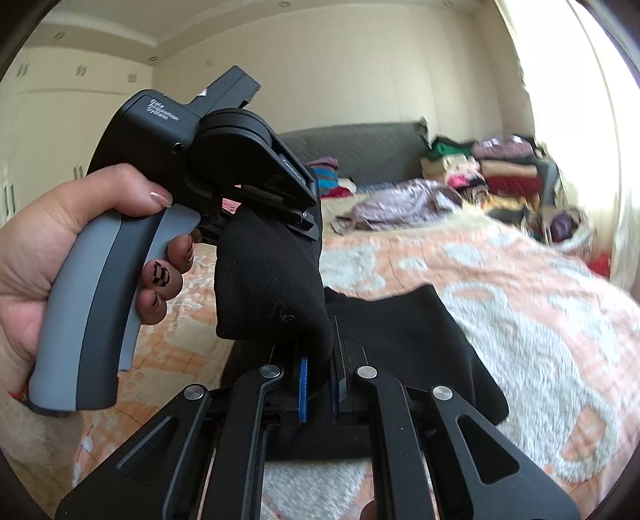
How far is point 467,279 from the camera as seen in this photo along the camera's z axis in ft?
1.196

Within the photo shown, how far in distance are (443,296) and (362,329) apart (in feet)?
0.507

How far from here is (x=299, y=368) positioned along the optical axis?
0.081 m

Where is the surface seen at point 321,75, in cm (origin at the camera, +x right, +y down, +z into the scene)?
(3.5, -181.8, 188.5)

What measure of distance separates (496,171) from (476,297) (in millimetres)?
1547

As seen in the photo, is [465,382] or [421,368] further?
[421,368]

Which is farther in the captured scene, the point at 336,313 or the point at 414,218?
the point at 414,218

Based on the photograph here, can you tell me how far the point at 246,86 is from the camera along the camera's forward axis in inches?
5.01

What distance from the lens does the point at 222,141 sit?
0.085 m

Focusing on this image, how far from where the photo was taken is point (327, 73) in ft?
6.142

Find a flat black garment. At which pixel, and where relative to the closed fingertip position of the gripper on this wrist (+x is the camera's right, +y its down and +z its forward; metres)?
(400,340), offset (0.084, 0.044, 0.105)

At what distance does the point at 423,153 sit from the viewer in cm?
180.5

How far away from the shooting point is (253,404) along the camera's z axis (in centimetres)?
6.0

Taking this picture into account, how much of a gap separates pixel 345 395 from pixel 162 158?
10.9 centimetres

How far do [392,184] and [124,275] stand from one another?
6.731 ft

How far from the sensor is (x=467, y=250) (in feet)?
1.594

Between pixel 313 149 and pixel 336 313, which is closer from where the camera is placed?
pixel 336 313

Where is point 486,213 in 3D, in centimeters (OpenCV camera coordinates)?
(112.1, -32.6, 133.1)
